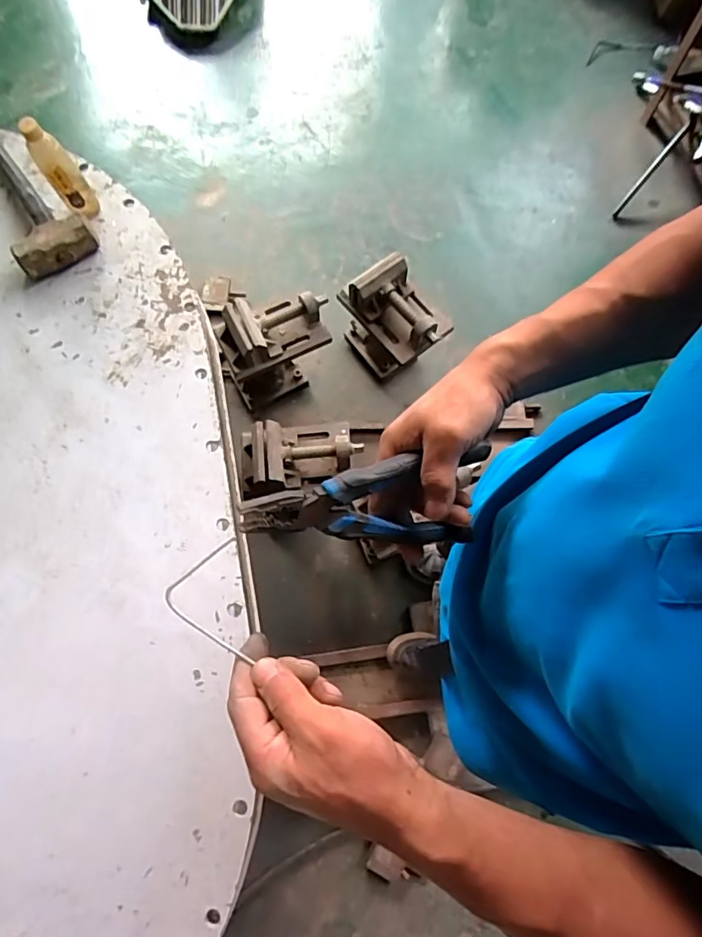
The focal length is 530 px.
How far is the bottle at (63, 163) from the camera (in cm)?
99.6
